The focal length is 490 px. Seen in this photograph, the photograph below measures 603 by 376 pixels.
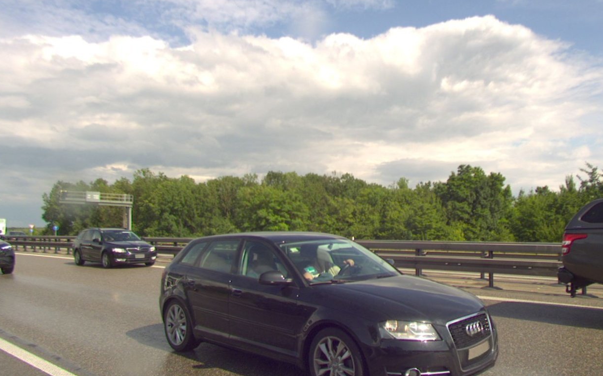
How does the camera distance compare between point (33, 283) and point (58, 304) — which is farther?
point (33, 283)

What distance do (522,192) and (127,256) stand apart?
233 feet

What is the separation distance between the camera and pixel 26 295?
11421 mm

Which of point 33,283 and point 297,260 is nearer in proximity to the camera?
point 297,260

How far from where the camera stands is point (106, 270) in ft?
59.7

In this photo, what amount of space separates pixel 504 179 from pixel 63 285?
6279 cm

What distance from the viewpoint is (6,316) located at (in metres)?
8.69

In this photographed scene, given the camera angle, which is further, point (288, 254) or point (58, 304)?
point (58, 304)

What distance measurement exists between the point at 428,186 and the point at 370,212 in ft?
37.8

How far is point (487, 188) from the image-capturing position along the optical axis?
210ft

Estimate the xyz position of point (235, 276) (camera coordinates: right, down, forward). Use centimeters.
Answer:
(-65, 86, 489)

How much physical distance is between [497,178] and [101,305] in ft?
205

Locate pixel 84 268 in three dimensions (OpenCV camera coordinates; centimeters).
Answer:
(-806, 298, 1894)

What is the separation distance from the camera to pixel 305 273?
5.90 m

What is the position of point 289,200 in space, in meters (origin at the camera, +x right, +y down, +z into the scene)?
(-1.47, 1.70, 66.38)

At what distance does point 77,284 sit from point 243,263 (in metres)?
9.69

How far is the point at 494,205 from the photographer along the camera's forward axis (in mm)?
62437

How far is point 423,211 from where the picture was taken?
56.8m

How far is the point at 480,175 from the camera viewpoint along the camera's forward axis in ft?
217

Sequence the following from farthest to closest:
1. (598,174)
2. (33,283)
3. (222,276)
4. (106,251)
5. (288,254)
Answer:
(598,174) > (106,251) > (33,283) > (288,254) > (222,276)

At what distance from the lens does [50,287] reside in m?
13.1

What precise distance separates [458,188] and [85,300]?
58.6 meters

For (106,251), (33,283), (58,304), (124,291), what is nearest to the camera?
(58,304)
